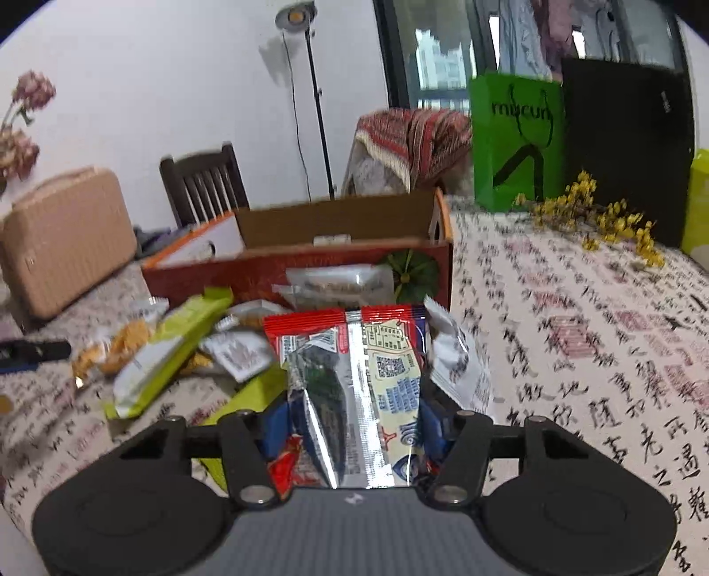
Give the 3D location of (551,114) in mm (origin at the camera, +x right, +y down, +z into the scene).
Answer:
(353, -369, 428)

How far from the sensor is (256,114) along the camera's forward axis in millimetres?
1361

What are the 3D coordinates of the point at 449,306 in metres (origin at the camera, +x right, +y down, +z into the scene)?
(0.079, -0.012, 0.270)

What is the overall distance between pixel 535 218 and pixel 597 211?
117 mm

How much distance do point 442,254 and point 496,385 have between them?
0.350 feet

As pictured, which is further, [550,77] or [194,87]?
[550,77]

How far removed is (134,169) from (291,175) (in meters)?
1.155

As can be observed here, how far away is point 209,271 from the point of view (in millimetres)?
290

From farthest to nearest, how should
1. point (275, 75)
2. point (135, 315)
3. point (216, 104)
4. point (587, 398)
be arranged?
point (275, 75) → point (216, 104) → point (135, 315) → point (587, 398)

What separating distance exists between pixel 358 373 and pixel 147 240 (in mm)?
741

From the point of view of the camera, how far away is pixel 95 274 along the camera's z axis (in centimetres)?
51.4

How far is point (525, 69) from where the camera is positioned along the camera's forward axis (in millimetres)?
1648

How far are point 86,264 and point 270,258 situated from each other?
51.9 cm

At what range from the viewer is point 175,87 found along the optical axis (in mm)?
815

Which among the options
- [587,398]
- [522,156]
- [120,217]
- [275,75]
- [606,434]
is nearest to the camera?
[606,434]

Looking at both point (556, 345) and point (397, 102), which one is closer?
point (556, 345)

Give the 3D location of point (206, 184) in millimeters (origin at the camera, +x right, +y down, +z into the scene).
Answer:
(-542, -490, 1038)

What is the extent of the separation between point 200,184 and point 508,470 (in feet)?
3.935

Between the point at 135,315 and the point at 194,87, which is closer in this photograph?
the point at 135,315

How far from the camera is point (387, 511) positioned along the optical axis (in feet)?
0.170

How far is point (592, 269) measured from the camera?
0.326 m

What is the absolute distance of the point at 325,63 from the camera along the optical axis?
4.621 ft

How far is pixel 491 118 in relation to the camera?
0.451 meters
